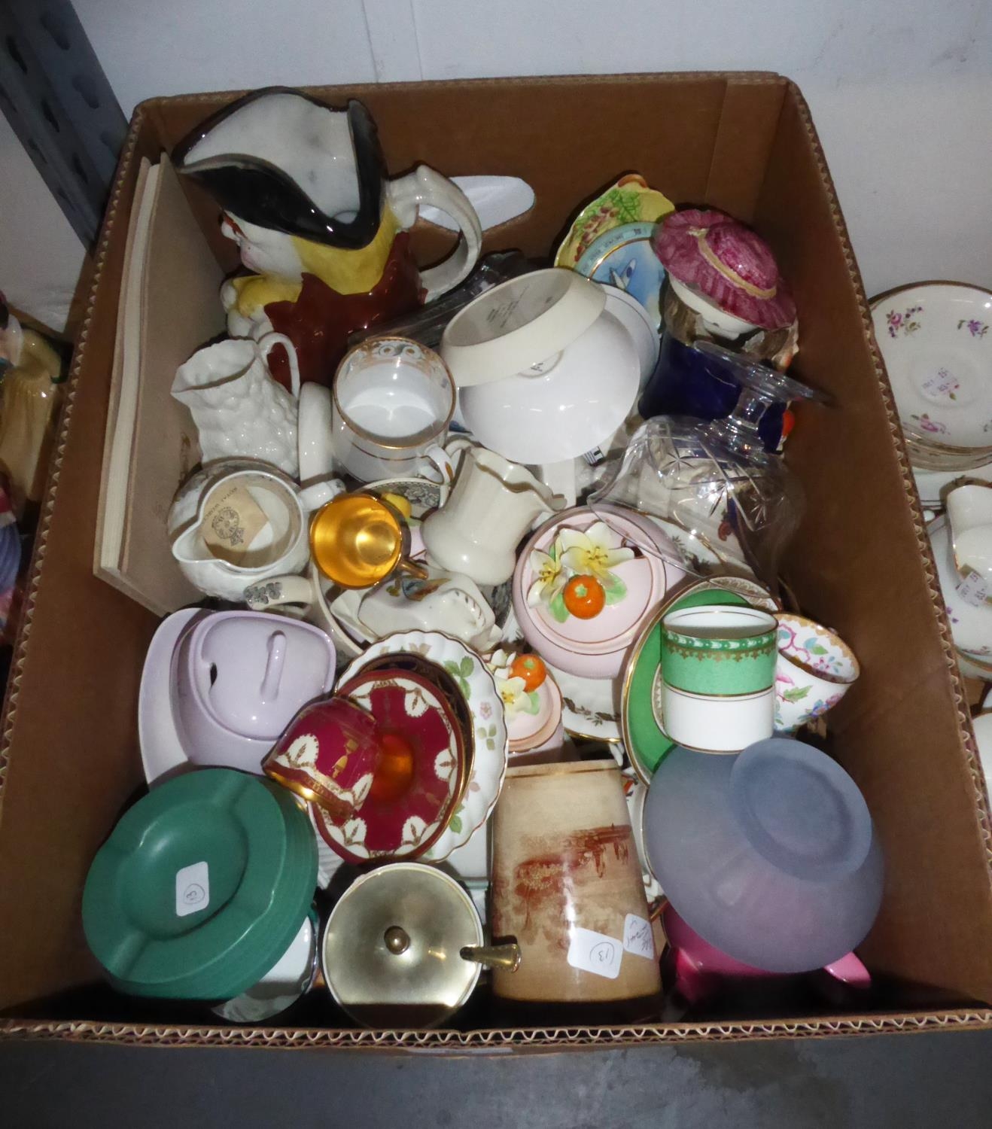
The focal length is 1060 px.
Estimate how far from the lens the white ceramic jug at (241, 401) is. [metres] Round it. Answer: 0.67
How far is the floral saucer at (481, 724) from me, looking through this camera (metres)? Round it. Answer: 0.65
How much distance separates the camera from the teapot lid at (402, 944) (metres)? Round it. Answer: 0.60
Estimate the distance from the camera to the white relief jug at (485, 517). [metres] Round it. Answer: 0.67
In the actual world, the white ceramic jug at (241, 401) is how far from the white relief jug at (485, 517) (metres)? Round it. Answer: 0.17
Estimate the camera's range to the spot at pixel (904, 332). [metres] Round it. Answer: 0.80
